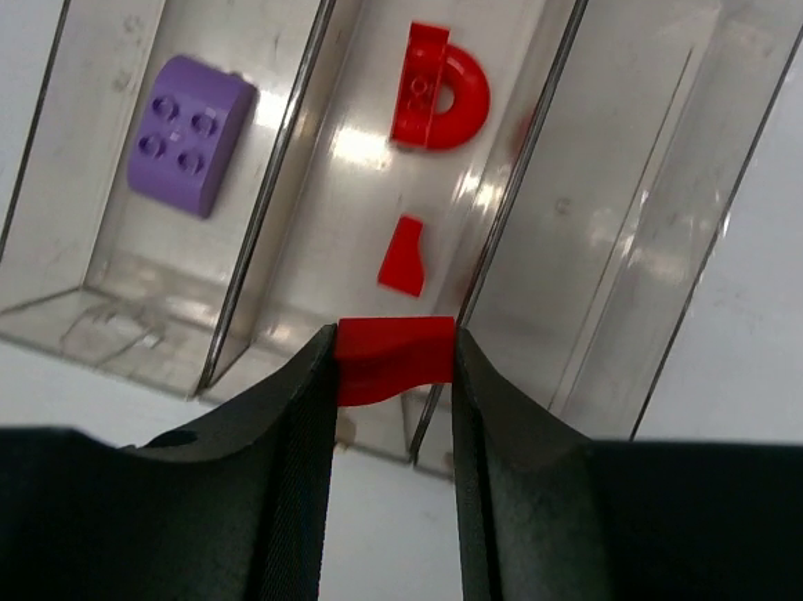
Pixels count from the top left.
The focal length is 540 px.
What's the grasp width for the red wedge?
Around 16 millimeters.
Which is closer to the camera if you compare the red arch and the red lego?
The red lego.
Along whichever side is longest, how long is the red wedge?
Around 31 millimeters.
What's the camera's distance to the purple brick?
Around 213 millimeters.
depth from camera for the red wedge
Around 229 millimeters.
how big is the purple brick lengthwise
Around 59 millimeters.
